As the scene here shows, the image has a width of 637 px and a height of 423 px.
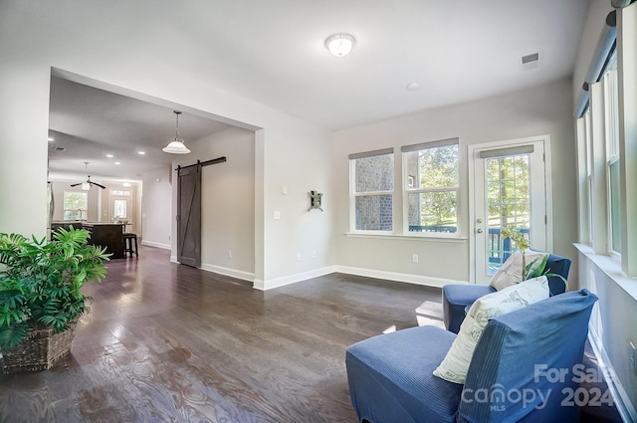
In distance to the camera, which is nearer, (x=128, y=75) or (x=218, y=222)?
(x=128, y=75)

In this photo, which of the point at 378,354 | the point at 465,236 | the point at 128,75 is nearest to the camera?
the point at 378,354

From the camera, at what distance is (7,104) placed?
2.23 meters

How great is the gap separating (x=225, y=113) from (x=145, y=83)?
98 cm

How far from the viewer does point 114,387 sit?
1879 mm

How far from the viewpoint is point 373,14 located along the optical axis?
2312 millimetres

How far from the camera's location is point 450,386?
1164 mm

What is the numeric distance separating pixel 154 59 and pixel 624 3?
140 inches

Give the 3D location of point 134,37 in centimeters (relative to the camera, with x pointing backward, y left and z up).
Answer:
(-257, 161, 152)

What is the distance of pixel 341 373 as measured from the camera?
2049mm

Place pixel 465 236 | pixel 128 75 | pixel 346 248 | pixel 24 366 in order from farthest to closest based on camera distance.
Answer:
1. pixel 346 248
2. pixel 465 236
3. pixel 128 75
4. pixel 24 366

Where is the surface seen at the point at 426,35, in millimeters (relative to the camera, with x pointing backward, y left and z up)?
(-2594, -954, 1556)

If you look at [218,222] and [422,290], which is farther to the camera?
[218,222]

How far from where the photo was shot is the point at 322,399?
176 cm

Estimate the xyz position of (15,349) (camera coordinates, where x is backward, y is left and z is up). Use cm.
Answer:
(-204, 210, -96)

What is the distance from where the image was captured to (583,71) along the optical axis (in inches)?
108

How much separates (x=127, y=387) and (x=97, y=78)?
2.62 meters

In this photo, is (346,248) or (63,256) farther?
(346,248)

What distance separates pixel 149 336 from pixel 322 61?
3.12 m

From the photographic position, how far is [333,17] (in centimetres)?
234

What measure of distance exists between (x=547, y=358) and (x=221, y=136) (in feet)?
18.3

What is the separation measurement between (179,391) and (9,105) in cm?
247

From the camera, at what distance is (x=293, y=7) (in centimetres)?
223
